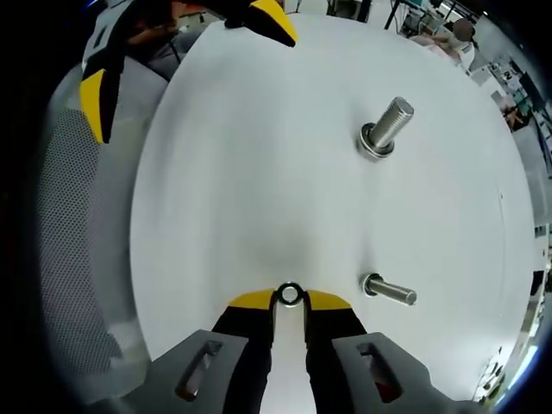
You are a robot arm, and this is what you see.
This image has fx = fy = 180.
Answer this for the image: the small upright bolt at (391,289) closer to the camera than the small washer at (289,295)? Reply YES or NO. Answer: YES.
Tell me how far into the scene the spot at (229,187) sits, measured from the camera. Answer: 14.8 centimeters.
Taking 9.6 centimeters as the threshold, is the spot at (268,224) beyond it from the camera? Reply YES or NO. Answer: YES.
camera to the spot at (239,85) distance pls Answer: 17.3 centimeters.
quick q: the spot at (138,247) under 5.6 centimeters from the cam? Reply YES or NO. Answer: NO.
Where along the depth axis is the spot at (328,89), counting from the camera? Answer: 17.1 centimeters.
